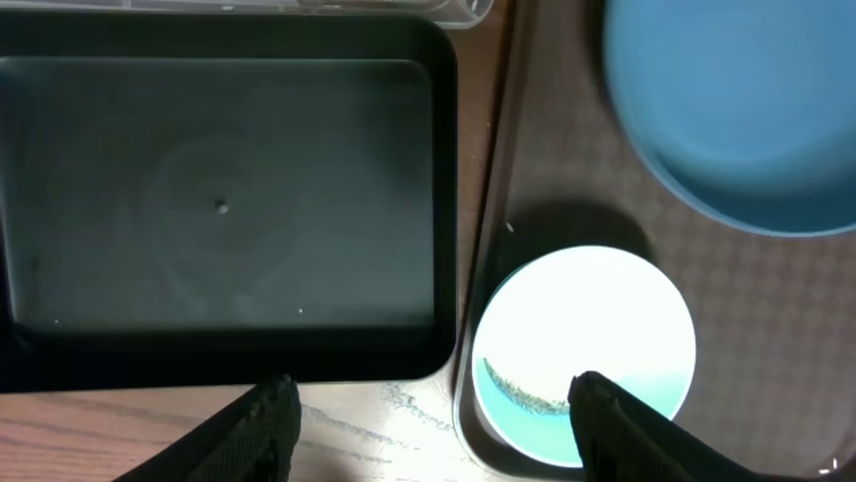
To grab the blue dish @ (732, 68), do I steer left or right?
Right
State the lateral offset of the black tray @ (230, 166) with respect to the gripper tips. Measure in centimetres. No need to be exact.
Left 12 centimeters
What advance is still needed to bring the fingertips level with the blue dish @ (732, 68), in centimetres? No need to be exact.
21 centimeters
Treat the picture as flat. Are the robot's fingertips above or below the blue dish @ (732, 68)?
Below
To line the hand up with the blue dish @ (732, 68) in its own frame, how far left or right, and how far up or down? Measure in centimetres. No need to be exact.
Right 18 centimeters; up 5 centimeters
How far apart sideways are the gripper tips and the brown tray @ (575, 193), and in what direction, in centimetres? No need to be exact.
Right 9 centimeters
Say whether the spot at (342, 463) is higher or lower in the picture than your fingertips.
Lower
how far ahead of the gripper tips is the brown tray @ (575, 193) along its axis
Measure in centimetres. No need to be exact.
18 centimeters
